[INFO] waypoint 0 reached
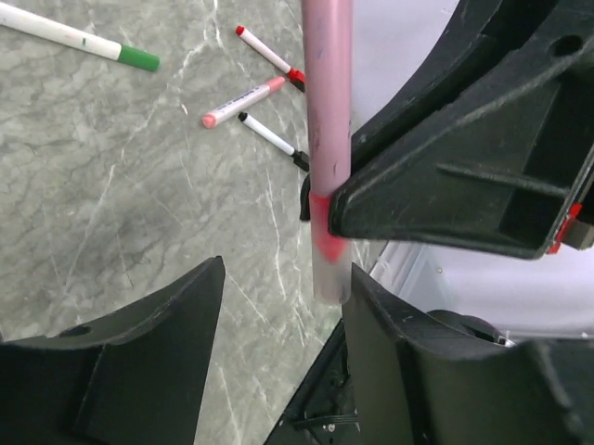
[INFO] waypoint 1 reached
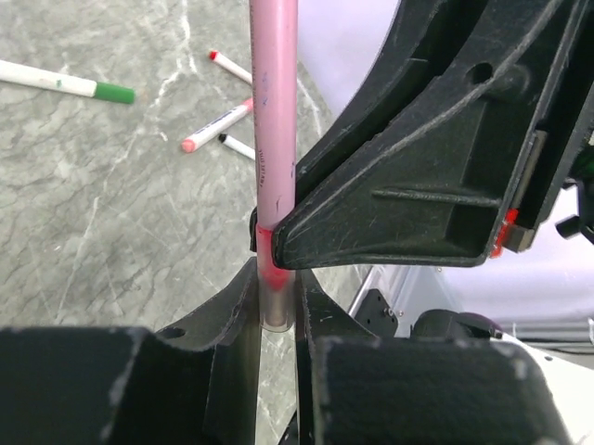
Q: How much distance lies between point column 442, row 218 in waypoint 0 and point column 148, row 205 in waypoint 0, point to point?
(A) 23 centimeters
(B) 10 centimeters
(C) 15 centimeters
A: (A)
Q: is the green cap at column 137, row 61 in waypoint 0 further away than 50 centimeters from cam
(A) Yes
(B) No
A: (B)
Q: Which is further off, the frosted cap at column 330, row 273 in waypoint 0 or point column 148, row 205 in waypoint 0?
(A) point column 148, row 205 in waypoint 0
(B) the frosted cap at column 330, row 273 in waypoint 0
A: (A)
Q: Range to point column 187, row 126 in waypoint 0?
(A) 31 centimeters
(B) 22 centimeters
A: (A)
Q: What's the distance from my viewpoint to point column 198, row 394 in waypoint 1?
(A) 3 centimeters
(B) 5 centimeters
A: (B)
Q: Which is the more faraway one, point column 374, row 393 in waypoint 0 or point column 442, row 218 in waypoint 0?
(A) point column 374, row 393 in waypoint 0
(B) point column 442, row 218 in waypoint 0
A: (B)
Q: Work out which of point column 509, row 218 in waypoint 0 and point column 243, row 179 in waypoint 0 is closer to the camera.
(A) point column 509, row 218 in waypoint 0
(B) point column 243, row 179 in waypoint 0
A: (A)
